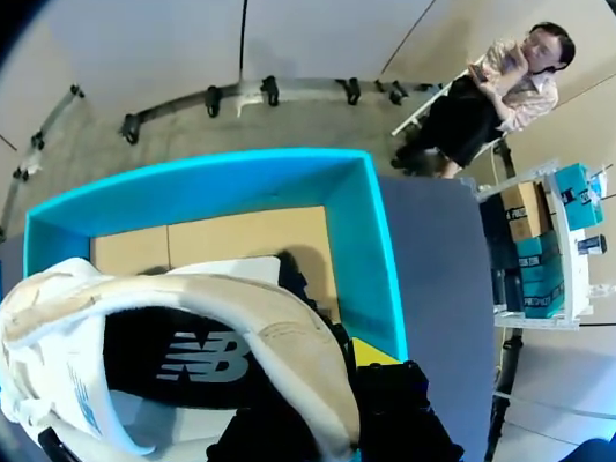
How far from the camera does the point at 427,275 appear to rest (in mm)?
343

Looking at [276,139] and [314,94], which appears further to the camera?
[314,94]

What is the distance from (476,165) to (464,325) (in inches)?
66.83

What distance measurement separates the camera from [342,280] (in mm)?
283

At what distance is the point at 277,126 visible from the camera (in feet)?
4.028

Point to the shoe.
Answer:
[182,359]

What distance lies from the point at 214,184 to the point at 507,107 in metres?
1.170

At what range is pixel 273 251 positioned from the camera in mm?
303

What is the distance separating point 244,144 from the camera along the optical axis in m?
1.168

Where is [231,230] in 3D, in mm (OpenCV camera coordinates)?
(-96, -2, 297)

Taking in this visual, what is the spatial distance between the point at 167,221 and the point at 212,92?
1.151 metres

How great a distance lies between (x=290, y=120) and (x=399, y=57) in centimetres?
75.9

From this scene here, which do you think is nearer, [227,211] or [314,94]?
[227,211]

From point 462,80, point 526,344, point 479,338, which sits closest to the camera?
point 479,338

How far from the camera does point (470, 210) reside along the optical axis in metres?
0.391

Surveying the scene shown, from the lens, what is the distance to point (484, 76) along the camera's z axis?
67.1 cm

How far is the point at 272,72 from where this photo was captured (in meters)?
1.111

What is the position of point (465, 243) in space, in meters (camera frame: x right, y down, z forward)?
(0.281, 0.017, 0.371)

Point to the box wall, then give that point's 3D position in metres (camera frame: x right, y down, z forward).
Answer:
[366, 245], at (0.052, 0.013, 0.211)
